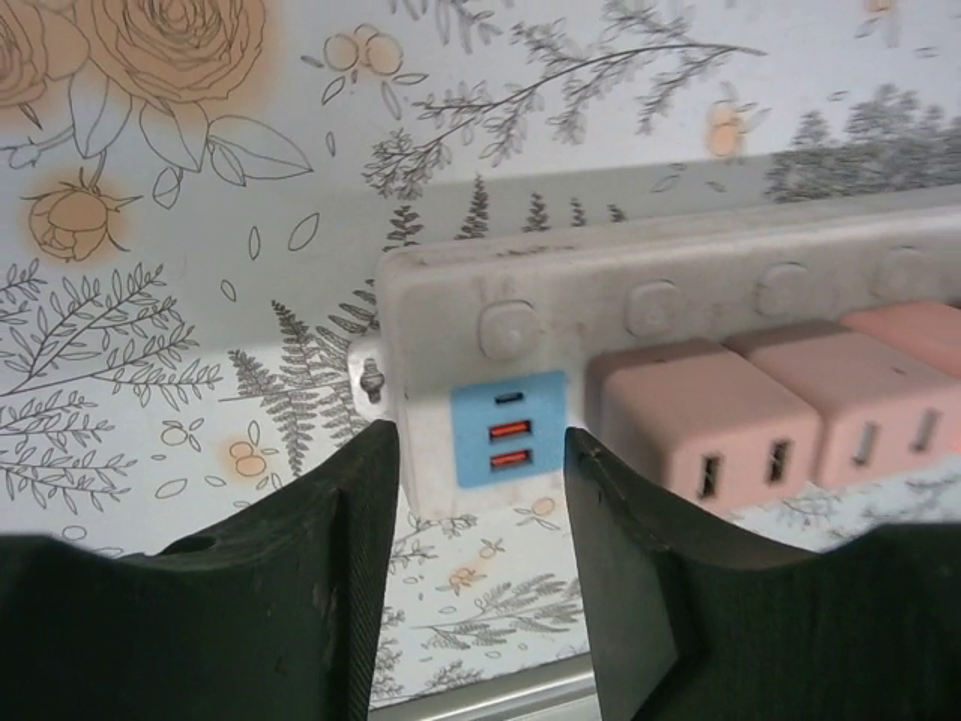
To fit around the small blue USB block, the fingers should spread thirty-three millimetres.
The estimated distance from the small blue USB block at pixel column 508, row 421 to the white power strip at pixel column 491, row 323 is thirty-one millimetres.
